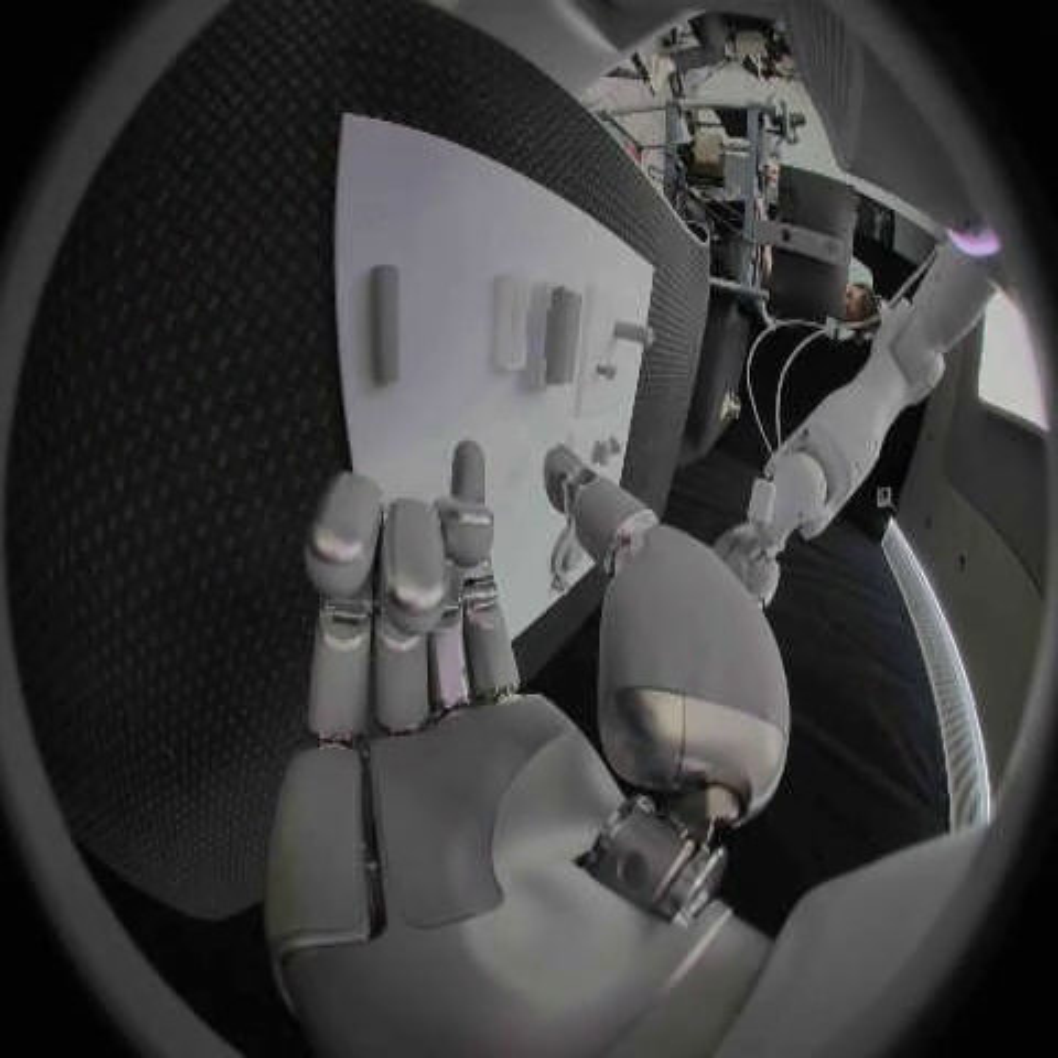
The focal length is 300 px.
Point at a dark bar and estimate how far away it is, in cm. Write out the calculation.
Pixel: (386, 322)
Endpoints: (383, 265), (383, 386)
Size in pixels = 386 − 265 = 121 px
Actual size ≈ 5.1 cm
Depth = focal length × actual size ÷ size in pixels = 300 × 5.1 ÷ 121 = 12.6 cm
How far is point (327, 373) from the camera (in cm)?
12.9
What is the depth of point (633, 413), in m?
0.42
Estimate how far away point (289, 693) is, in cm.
16.3
